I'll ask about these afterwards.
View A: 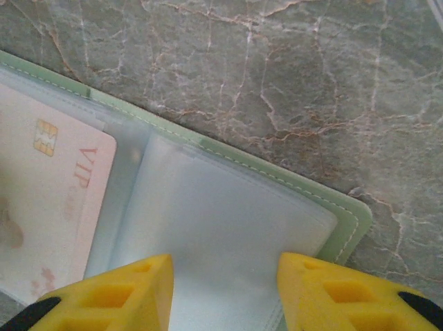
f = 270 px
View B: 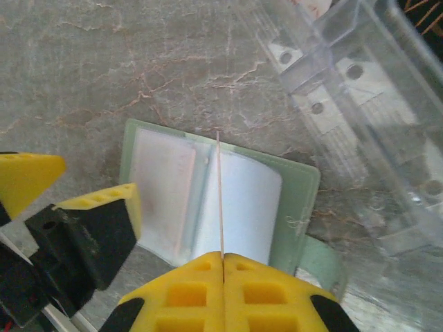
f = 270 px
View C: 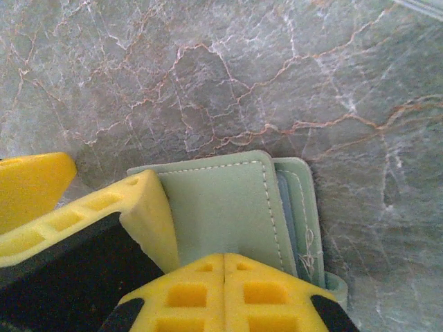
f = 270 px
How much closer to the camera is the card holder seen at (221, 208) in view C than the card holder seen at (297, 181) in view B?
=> 0.070 meters.
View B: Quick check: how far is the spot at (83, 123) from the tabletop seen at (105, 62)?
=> About 0.065 meters.
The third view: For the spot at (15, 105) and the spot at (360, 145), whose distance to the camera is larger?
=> The spot at (15, 105).
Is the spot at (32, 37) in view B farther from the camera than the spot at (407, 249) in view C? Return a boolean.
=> True
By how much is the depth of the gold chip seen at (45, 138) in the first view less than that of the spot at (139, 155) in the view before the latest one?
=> 0.121 meters.
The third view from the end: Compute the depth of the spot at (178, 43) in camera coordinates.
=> About 0.085 meters.
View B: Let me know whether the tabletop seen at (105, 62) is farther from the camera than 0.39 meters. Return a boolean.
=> False
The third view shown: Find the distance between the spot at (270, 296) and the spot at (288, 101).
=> About 0.057 meters.
